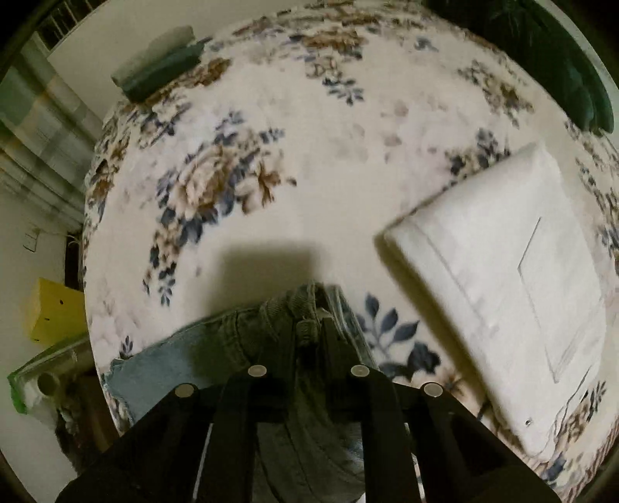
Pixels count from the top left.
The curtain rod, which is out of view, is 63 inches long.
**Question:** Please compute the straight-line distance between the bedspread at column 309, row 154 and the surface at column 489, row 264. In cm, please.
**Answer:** About 19.4 cm

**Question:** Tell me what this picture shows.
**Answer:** A dark two-fingered gripper is over a blue-grey denim garment on a flower-patterned bed, with a folded white garment lying to the right.

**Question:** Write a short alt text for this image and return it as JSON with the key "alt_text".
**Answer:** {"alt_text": "A gripper's view of folded clothes lying on a bed with a floral cover"}

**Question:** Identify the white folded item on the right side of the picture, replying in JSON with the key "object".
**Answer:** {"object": "folded white garment with a pocket"}

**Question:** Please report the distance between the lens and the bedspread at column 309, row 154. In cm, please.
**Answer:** About 22.9 cm

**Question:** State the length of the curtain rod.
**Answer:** 63 inches

